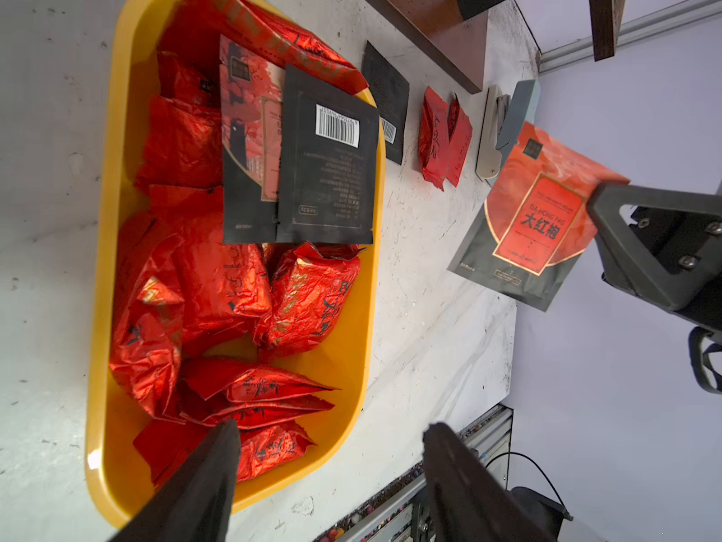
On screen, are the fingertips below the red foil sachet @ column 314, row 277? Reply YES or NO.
YES
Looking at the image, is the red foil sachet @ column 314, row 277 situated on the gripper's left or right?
Left
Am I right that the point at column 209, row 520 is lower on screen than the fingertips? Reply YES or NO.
YES
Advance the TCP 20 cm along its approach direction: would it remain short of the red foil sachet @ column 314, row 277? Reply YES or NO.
NO
